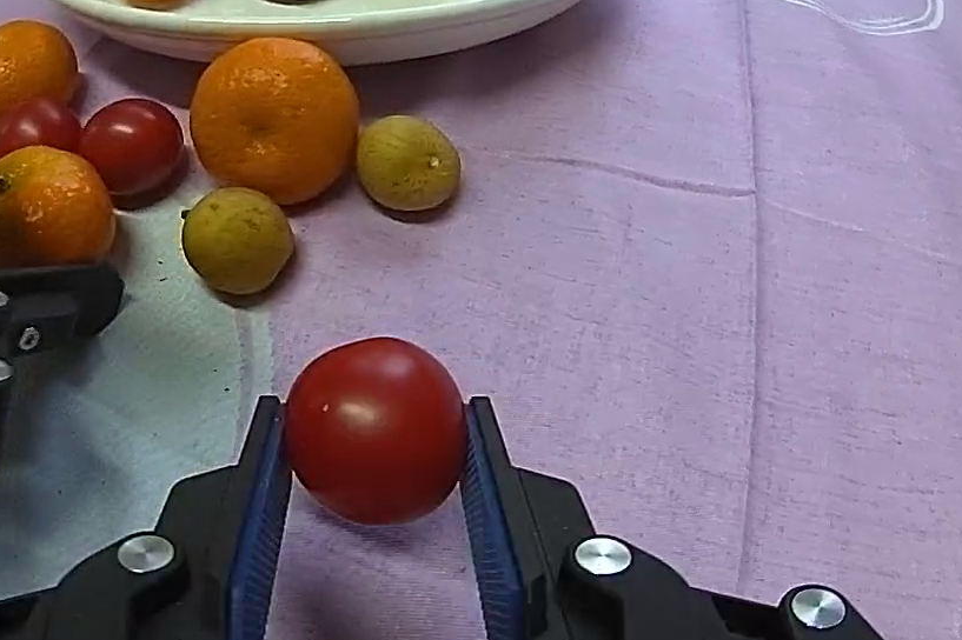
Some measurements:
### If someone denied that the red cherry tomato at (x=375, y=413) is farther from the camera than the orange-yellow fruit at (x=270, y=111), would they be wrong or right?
Right.

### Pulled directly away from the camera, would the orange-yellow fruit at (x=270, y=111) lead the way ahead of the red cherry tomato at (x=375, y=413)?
Yes.

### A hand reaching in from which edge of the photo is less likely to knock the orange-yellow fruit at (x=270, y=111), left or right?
Right.

